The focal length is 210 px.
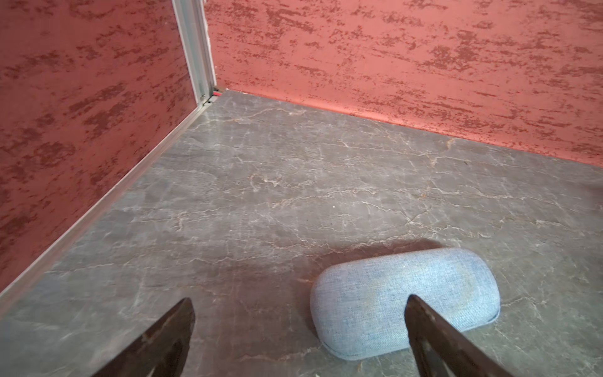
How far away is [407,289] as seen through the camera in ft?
0.543

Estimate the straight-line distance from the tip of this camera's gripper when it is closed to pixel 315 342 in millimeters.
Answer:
94

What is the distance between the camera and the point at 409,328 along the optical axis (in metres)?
0.092

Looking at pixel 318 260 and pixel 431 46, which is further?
pixel 431 46

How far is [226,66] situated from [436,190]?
42.4 cm

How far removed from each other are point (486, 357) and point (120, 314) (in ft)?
0.730

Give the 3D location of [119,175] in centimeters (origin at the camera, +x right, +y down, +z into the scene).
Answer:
(-25.8, -1.6, 30.4)

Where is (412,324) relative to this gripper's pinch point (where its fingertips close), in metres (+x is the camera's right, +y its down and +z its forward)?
(0.048, 0.003, -0.005)

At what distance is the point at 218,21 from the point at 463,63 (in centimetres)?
41.4

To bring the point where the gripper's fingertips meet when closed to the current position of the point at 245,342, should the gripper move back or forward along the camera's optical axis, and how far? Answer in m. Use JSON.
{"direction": "forward", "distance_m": 0.066}

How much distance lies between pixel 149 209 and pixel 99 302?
0.086 meters

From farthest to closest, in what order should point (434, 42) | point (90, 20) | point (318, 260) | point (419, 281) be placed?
point (434, 42)
point (90, 20)
point (318, 260)
point (419, 281)

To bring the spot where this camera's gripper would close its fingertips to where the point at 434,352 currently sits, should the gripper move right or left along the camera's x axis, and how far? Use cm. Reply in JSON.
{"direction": "right", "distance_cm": 5.0}

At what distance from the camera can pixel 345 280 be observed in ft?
0.536

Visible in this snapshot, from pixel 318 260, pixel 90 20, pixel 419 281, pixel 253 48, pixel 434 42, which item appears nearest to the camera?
pixel 419 281

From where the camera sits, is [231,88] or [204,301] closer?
[204,301]

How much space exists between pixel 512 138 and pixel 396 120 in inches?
8.50

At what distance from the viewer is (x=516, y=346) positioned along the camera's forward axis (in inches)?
6.95

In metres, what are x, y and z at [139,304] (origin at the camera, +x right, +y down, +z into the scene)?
(-0.127, 0.087, 0.169)

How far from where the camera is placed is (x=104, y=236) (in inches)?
7.95

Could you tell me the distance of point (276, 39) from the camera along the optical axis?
0.372 metres

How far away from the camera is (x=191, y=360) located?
150 mm

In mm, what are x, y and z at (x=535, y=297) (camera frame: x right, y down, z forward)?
(229, 100, 206)

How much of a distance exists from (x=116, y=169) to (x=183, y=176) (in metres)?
0.123

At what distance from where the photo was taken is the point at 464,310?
165 millimetres

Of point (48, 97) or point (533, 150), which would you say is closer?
point (48, 97)

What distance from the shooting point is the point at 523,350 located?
175 millimetres
